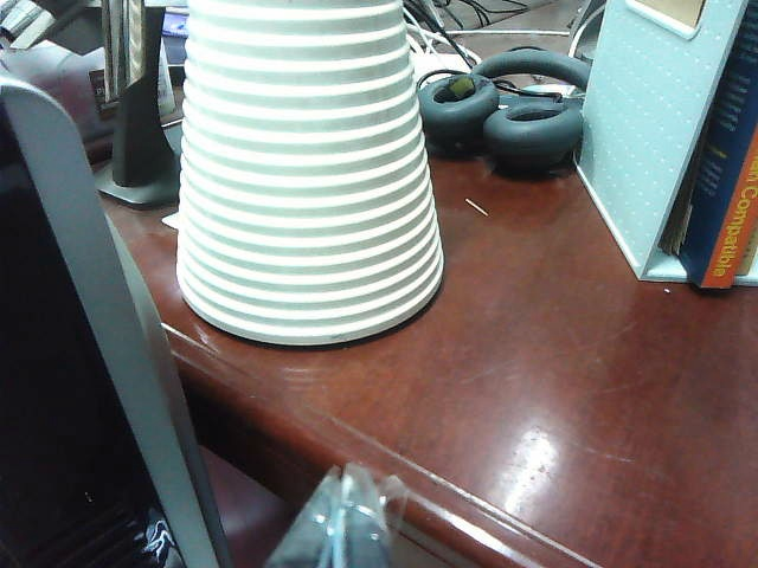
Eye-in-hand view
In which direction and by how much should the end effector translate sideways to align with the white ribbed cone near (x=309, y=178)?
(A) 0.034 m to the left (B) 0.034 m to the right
A
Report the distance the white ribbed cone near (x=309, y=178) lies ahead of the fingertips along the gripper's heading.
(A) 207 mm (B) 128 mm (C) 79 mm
A
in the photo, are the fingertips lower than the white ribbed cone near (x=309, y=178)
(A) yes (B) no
A
